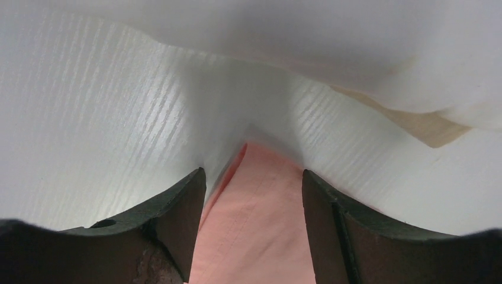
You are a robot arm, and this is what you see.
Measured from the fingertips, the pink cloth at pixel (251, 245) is 0.061 m away.
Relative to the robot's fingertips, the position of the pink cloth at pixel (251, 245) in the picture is lower.
